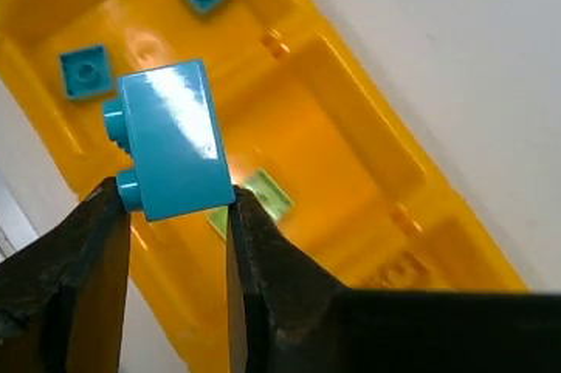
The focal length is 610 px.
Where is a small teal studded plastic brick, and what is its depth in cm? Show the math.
Pixel: (160, 118)
Edge pixels: (149, 69), (181, 214)
Apparent size = sqrt((181 - 149)^2 + (214 - 69)^2) = 148 px
Actual size: about 3.1 cm
Depth = focal length * actual size / apparent size = 610 * 3.1 / 148 = 12.8 cm
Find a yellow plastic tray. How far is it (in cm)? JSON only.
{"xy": [304, 118], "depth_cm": 41.0}
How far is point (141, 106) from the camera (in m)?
0.128
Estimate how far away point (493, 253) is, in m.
0.321
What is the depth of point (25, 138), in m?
0.415
